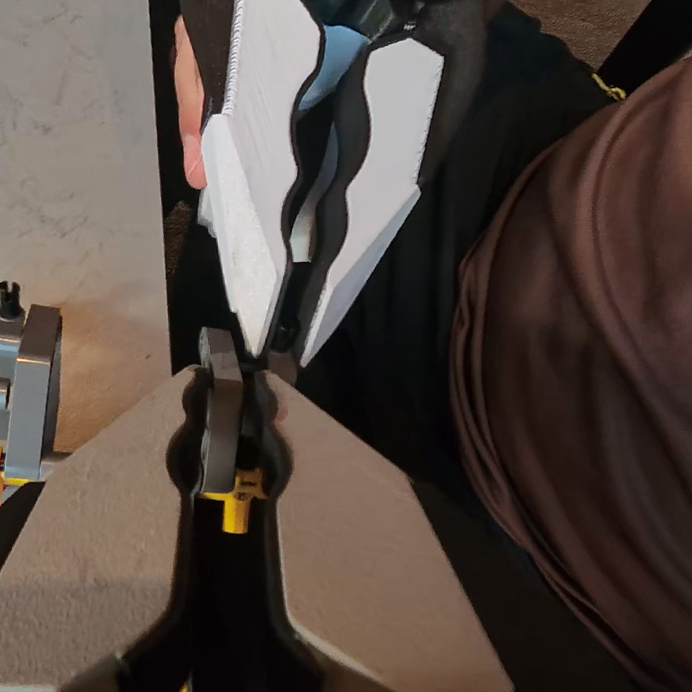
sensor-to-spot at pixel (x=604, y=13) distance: 154.6 cm
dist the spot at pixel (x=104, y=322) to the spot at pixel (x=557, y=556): 25.7 cm
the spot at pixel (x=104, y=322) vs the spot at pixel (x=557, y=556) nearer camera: The spot at pixel (x=104, y=322)
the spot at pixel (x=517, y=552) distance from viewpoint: 31.6 cm
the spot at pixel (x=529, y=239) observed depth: 32.3 cm
